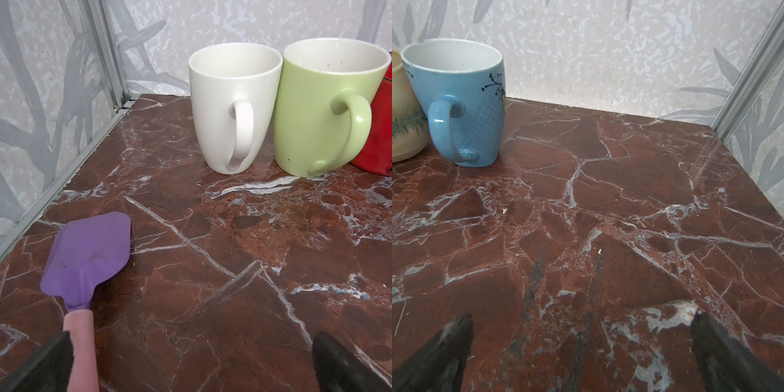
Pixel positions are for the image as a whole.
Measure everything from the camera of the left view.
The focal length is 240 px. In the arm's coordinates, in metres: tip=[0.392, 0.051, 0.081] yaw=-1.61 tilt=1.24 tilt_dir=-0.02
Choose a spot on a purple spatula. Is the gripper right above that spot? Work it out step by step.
Purple spatula: at (88, 253)
Going straight down, the gripper lands at: (200, 388)
Error right in the picture ≈ -0.082 m
Error up in the picture ≈ 0.079 m
Picture right, in the arm's axes = (cos(yaw), sin(yaw)) = (cos(-1.61), sin(-1.61)) = (-0.039, -0.999)
Picture up, in the arm's axes = (-sin(yaw), cos(yaw)) = (0.999, -0.039)
Move = error right × picture right + error up × picture up = -0.082 × (-0.039, -0.999) + 0.079 × (0.999, -0.039) = (0.082, 0.079) m
New position = tip + move = (0.392, 0.051) + (0.082, 0.079) = (0.474, 0.130) m
Distance to move = √(0.082² + 0.079²) = 0.114 m
Lined up (within 0.02 m)? 0.114 ≥ 0.02, so no
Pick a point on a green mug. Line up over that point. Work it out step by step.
Green mug: at (324, 109)
Going straight down, the gripper lands at: (200, 388)
Error right in the picture ≈ 0.108 m
Error up in the picture ≈ 0.157 m
Picture right, in the arm's axes = (cos(yaw), sin(yaw)) = (cos(-1.61), sin(-1.61)) = (-0.039, -0.999)
Picture up, in the arm's axes = (-sin(yaw), cos(yaw)) = (0.999, -0.039)
Move = error right × picture right + error up × picture up = 0.108 × (-0.039, -0.999) + 0.157 × (0.999, -0.039) = (0.153, -0.114) m
New position = tip + move = (0.392, 0.051) + (0.153, -0.114) = (0.545, -0.063) m
Distance to move = √(0.153² + (-0.114)²) = 0.191 m
Lined up already (within 0.02 m)? 0.191 ≥ 0.02, so no
